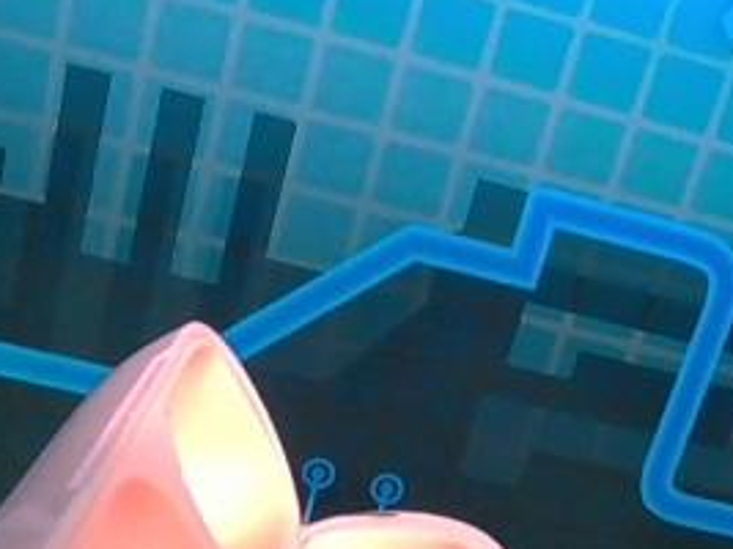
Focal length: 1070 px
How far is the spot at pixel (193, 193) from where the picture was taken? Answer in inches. 20.2 inches
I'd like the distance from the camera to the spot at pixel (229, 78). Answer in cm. 50.1 centimeters
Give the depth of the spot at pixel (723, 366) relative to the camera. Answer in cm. 54.3 centimeters
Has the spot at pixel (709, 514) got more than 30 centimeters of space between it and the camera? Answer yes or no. yes
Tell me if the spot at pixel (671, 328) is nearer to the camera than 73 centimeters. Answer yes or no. yes
